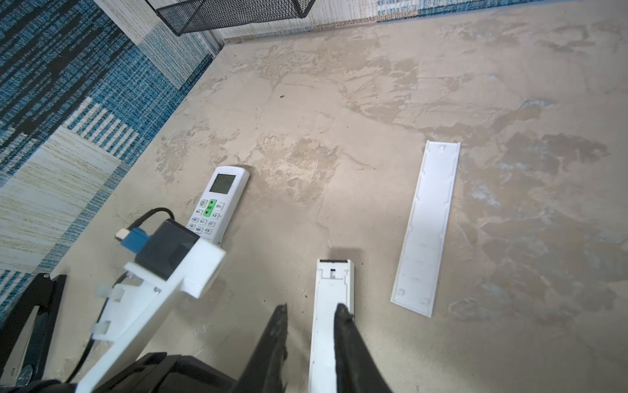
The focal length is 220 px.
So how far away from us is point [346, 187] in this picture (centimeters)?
Roughly 24cm
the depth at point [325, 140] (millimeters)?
Roughly 283mm
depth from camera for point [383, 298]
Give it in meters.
Roughly 0.18m
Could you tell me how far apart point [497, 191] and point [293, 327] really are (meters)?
Roughly 0.21m
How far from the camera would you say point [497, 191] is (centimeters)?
Roughly 19cm
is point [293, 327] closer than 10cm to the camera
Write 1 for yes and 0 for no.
0
